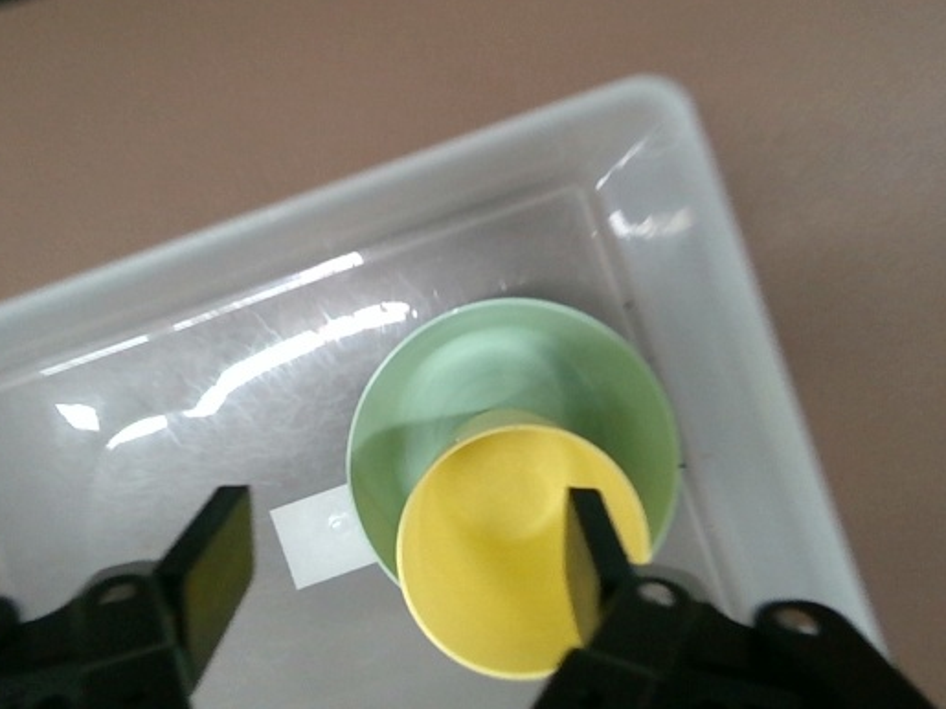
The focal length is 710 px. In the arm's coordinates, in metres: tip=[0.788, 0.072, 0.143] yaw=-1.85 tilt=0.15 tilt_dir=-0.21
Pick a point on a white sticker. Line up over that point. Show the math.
White sticker: pixel (318, 542)
Going straight down, the gripper lands at: (421, 487)
Error right in the picture ≈ -0.049 m
Error up in the picture ≈ -0.041 m
Picture right, in the arm's axes = (cos(yaw), sin(yaw)) = (cos(-1.85), sin(-1.85)) = (-0.276, -0.961)
Picture up, in the arm's axes = (-sin(yaw), cos(yaw)) = (0.961, -0.276)
Move = error right * picture right + error up * picture up = -0.049 * (-0.276, -0.961) + (-0.041) * (0.961, -0.276) = (-0.026, 0.058) m
Goal = tip + move = (0.788, 0.072) + (-0.026, 0.058) = (0.762, 0.130) m
Length of the move = sqrt((-0.026)^2 + 0.058^2) = 0.064 m
Lined up before moving (within 0.02 m)? 0.064 >= 0.02, so no
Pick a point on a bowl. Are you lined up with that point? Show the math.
Bowl: pixel (502, 370)
Going straight down, the gripper lands at: (421, 487)
Error right in the picture ≈ 0.030 m
Error up in the picture ≈ 0.030 m
Picture right, in the arm's axes = (cos(yaw), sin(yaw)) = (cos(-1.85), sin(-1.85)) = (-0.276, -0.961)
Picture up, in the arm's axes = (-sin(yaw), cos(yaw)) = (0.961, -0.276)
Move = error right * picture right + error up * picture up = 0.030 * (-0.276, -0.961) + 0.030 * (0.961, -0.276) = (0.021, -0.037) m
Goal = tip + move = (0.788, 0.072) + (0.021, -0.037) = (0.809, 0.035) m
Length of the move = sqrt(0.021^2 + (-0.037)^2) = 0.043 m
Lined up (within 0.02 m)? 0.043 >= 0.02, so no
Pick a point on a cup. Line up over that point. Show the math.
Cup: pixel (502, 572)
Going straight down, the gripper lands at: (421, 487)
Error right in the picture ≈ 0.025 m
Error up in the picture ≈ -0.037 m
Picture right, in the arm's axes = (cos(yaw), sin(yaw)) = (cos(-1.85), sin(-1.85)) = (-0.276, -0.961)
Picture up, in the arm's axes = (-sin(yaw), cos(yaw)) = (0.961, -0.276)
Move = error right * picture right + error up * picture up = 0.025 * (-0.276, -0.961) + (-0.037) * (0.961, -0.276) = (-0.042, -0.014) m
Goal = tip + move = (0.788, 0.072) + (-0.042, -0.014) = (0.746, 0.058) m
Length of the move = sqrt((-0.042)^2 + (-0.014)^2) = 0.044 m
Lined up before moving (within 0.02 m)? 0.044 >= 0.02, so no
